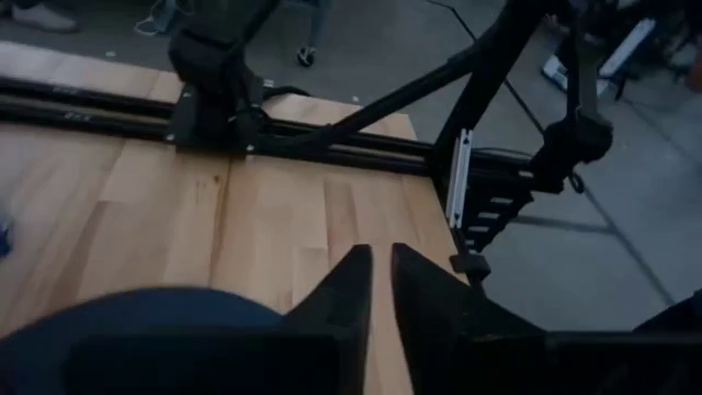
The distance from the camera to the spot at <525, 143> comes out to 2.7 m.
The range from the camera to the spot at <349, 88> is 2.5 m.
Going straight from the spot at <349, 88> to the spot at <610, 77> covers 3.2 m.
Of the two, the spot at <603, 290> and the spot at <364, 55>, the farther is the spot at <364, 55>.
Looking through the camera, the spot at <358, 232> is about 0.5 m away.
